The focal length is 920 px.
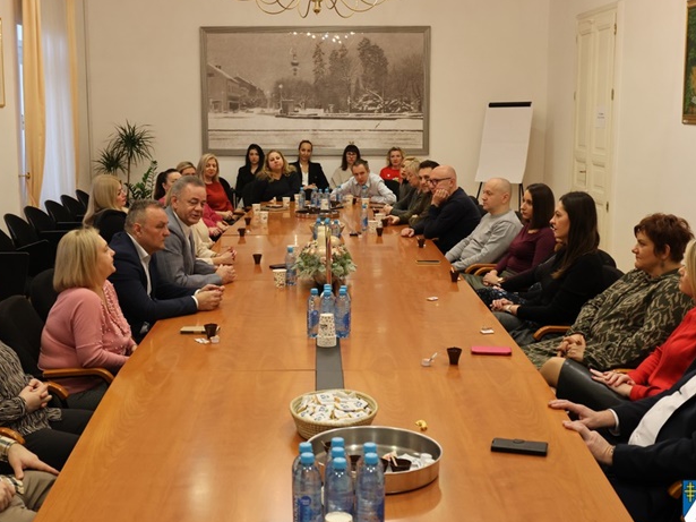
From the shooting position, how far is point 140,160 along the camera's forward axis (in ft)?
39.8

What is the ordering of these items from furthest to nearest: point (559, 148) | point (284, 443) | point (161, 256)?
point (559, 148), point (161, 256), point (284, 443)

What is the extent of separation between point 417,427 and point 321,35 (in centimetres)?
989

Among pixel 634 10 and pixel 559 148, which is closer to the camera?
pixel 634 10

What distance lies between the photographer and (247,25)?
1202cm

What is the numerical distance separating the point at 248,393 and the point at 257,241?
3.90 meters

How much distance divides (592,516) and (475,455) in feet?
1.51

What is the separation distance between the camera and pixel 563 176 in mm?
11397

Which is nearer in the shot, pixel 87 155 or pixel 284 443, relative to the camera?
pixel 284 443

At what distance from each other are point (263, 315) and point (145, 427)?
1.62 metres

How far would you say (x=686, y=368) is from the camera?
361cm

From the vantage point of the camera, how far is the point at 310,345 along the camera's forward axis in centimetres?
387

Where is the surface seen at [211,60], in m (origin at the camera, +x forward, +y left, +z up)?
(12.04, 1.80, 2.63)

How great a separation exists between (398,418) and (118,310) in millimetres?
1893

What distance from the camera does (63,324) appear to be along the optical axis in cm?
398

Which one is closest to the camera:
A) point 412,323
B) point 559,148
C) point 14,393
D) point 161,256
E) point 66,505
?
point 66,505

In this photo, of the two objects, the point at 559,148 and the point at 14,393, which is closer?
the point at 14,393

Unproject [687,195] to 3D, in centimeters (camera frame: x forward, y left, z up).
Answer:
(765, -279, 54)

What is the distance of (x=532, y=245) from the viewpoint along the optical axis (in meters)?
6.23

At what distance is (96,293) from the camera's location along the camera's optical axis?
4.05 m

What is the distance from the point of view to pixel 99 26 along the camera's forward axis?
469 inches

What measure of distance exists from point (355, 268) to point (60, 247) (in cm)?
192

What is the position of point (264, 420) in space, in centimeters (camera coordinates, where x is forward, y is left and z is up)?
(295, 27, -51)
